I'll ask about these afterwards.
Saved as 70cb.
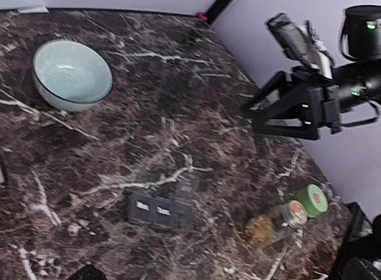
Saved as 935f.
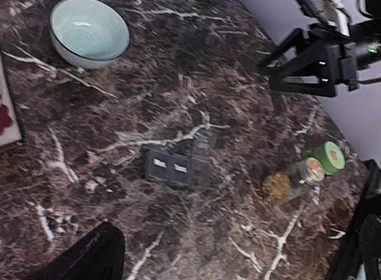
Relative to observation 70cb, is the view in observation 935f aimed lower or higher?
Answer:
lower
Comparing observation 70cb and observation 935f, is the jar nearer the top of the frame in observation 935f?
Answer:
yes
